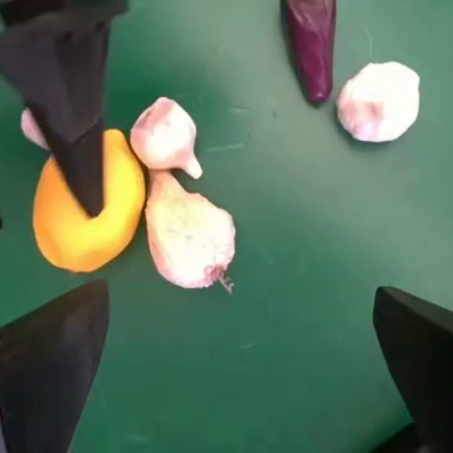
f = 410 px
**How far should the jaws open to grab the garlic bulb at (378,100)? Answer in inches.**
Approx. 1.3 inches.

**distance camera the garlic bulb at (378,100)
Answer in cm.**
Approx. 17.7 centimetres.

